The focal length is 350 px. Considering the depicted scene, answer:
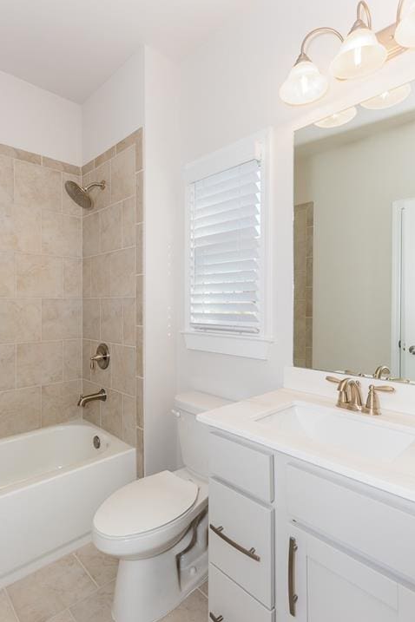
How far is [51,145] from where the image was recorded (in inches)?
93.5

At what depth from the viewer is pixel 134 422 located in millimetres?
2033

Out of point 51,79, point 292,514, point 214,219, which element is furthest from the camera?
point 51,79

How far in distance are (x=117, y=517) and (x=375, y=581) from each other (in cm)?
96

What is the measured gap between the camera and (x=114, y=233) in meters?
2.19

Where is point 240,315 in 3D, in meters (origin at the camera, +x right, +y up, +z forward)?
(0.16, -0.02, 1.70)

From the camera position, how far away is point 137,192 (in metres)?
1.98

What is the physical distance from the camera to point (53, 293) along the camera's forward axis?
95.0 inches

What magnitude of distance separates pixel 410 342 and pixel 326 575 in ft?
2.45

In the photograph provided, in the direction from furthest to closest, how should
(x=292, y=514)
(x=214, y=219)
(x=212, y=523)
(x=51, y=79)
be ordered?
(x=51, y=79)
(x=214, y=219)
(x=212, y=523)
(x=292, y=514)

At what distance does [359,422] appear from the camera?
117cm

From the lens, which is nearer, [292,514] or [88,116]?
[292,514]

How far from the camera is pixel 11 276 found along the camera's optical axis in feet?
7.28

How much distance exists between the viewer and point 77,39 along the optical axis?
1860 mm

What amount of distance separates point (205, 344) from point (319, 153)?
1.07 meters

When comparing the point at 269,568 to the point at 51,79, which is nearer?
the point at 269,568

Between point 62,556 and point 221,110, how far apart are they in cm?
242

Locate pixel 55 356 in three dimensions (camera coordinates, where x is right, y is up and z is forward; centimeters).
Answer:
(-105, -32, 243)

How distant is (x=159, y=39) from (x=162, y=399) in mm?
1987

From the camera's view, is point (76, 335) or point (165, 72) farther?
point (76, 335)

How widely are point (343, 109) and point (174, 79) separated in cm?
119

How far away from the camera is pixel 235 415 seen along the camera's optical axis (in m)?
1.19

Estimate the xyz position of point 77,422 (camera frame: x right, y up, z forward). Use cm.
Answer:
(-91, -78, 246)
